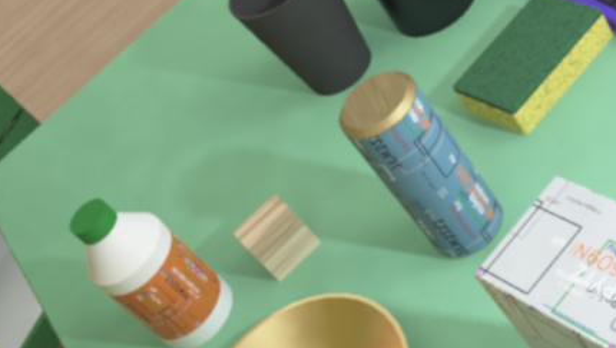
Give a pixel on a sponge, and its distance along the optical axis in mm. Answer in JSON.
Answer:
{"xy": [533, 62], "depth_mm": 758}

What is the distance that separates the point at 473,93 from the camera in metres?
0.77

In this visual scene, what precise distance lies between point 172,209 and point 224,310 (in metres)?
0.15

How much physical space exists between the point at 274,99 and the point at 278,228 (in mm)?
205

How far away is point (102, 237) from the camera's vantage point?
0.75m

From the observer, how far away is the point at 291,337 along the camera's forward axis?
740 mm

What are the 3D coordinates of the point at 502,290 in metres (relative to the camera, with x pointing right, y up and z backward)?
(0.085, -0.051, -0.473)

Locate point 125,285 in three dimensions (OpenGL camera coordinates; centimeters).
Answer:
(-12.4, -7.7, -75.8)

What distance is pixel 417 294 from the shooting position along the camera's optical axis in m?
0.72

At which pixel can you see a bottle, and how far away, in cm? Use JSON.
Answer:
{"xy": [152, 274], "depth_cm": 76.0}

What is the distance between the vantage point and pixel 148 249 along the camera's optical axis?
29.76 inches

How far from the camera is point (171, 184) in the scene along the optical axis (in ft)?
3.15

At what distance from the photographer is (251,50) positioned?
1031 mm

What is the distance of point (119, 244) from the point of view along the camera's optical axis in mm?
753
